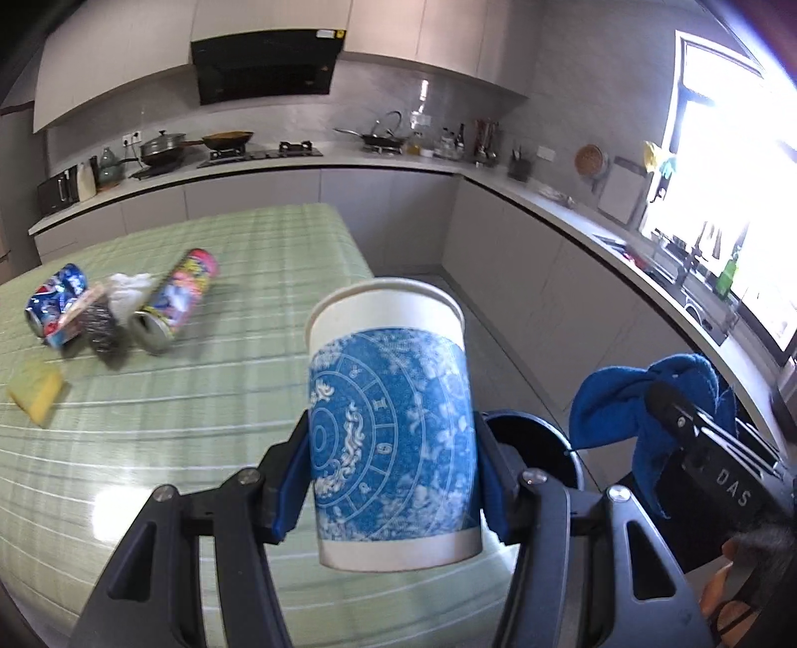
(1) Which one is more distant from the lens: the paper cup or the black bin?
Solution: the black bin
(2) Does the paper cup fit in 2 centimetres of space side to side? Yes or no?
Solution: no
